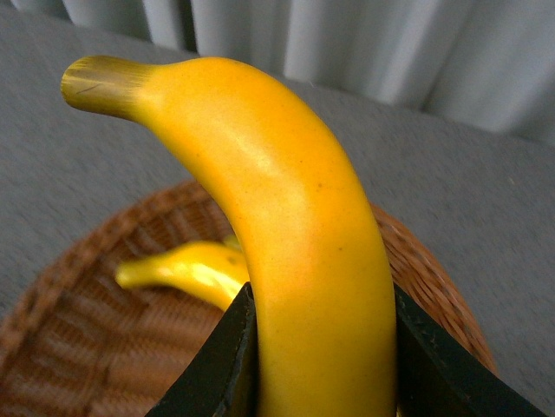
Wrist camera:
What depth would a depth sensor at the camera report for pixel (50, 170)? ~320 mm
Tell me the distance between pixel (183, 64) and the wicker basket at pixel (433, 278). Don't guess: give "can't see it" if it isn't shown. ~186 mm
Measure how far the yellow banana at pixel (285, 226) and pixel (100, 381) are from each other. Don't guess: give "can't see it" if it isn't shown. ~198 mm
